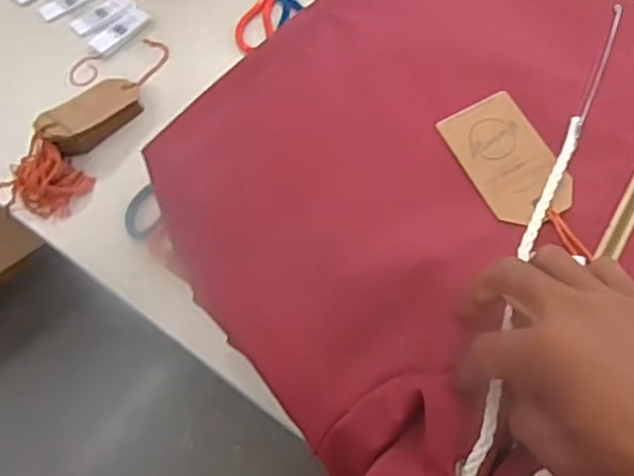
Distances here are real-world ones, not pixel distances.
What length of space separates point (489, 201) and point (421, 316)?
0.090 m

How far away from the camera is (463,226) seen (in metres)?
0.402

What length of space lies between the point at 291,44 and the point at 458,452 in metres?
0.297

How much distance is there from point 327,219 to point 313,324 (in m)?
0.064

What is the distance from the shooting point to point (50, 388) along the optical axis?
163.1cm

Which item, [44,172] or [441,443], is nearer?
[441,443]

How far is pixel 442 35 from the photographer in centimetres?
46.5

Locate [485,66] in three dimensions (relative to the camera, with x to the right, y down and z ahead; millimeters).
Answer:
(126, -128, 451)

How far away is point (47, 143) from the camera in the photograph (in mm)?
760

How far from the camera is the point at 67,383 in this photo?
5.361ft

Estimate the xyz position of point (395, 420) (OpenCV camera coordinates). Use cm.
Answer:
(4.6, 10.0, 37.0)

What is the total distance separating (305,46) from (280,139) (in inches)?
3.27

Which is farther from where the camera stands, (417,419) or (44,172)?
(44,172)

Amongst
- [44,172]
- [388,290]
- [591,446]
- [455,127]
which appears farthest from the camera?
[44,172]

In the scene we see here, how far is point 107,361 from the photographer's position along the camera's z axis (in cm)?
162.8

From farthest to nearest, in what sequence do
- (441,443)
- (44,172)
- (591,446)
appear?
(44,172) → (441,443) → (591,446)

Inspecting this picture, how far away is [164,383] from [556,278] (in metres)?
1.291

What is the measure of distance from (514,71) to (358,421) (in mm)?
263

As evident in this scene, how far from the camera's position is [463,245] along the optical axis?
397 mm

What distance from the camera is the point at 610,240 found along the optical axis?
1.246 feet

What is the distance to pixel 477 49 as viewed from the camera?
45.7 cm

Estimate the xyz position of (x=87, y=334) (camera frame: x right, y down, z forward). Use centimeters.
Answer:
(-50.7, 20.6, 160.4)

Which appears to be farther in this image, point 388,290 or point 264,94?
point 264,94
